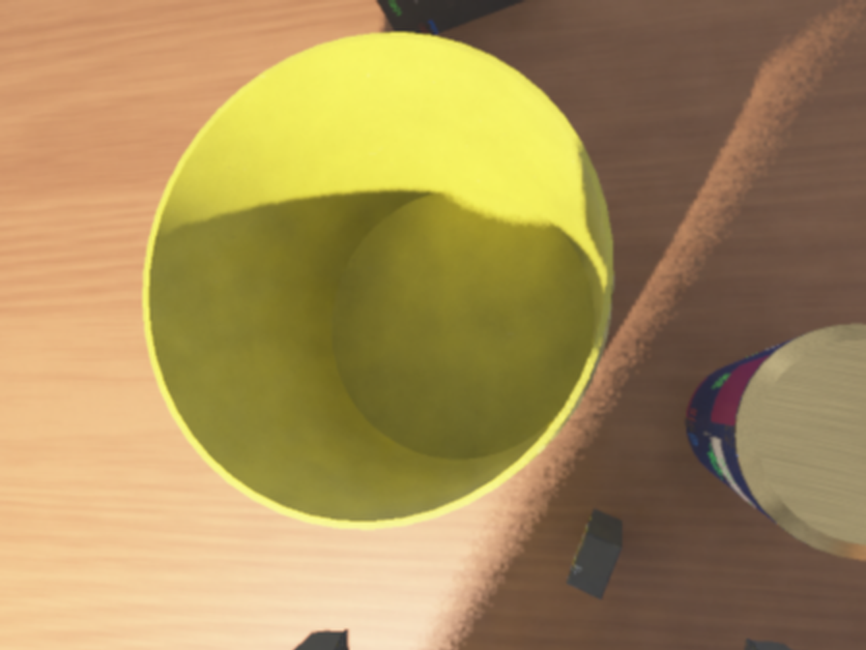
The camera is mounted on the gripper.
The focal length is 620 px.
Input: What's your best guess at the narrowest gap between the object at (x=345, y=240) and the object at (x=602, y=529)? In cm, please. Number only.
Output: 3.4
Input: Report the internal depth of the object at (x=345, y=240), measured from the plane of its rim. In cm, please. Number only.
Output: 11.1
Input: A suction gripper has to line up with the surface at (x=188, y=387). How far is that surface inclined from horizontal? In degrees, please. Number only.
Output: 89
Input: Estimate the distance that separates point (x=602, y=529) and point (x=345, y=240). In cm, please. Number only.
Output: 17.6
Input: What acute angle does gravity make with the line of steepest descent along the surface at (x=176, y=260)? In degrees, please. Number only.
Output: 1
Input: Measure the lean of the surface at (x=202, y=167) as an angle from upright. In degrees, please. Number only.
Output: 1
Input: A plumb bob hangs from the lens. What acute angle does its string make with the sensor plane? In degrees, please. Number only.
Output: 71
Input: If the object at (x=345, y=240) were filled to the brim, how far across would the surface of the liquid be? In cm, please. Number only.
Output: 14.7
